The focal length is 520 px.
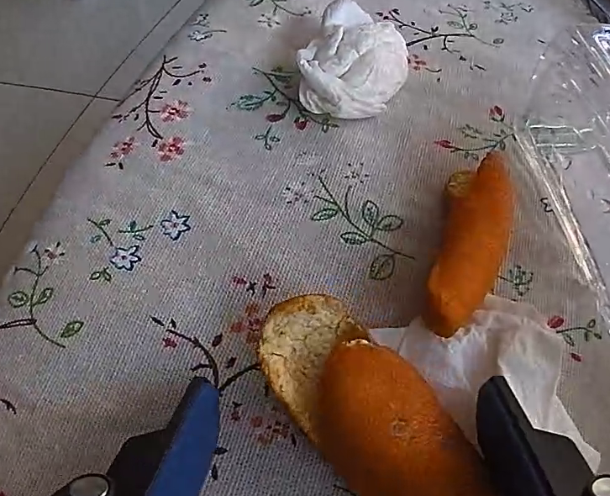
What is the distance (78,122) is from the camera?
30.82 inches

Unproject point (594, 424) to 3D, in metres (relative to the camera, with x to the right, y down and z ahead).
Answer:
(0.080, 0.049, 0.122)

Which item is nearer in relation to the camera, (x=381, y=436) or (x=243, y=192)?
(x=381, y=436)

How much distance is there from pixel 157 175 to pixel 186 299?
4.6 centimetres

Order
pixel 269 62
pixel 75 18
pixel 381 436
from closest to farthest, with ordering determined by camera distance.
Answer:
pixel 381 436
pixel 269 62
pixel 75 18

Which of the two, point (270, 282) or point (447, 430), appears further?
point (270, 282)

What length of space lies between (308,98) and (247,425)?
10.9 cm

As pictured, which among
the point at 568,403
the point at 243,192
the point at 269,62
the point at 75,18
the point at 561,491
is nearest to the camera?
the point at 561,491

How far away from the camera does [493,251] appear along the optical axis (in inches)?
5.32

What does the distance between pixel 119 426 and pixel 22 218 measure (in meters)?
0.670

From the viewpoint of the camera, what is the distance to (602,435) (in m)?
0.120

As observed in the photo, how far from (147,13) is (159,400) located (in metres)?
1.026

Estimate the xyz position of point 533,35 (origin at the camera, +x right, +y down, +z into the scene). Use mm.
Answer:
(109, -104, 221)

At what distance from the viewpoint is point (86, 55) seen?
0.881 metres

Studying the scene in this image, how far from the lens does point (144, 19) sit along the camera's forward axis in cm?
94.9

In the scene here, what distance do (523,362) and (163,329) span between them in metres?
0.096

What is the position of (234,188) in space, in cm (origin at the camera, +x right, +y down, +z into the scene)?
(-2.2, -1.8, 16.0)

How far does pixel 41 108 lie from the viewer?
0.800 meters

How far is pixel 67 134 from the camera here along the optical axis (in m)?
0.767

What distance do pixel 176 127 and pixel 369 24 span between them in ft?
0.269

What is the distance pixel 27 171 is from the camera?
0.723m

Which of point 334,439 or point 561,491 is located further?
point 334,439

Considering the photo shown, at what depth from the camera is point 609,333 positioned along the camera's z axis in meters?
0.138
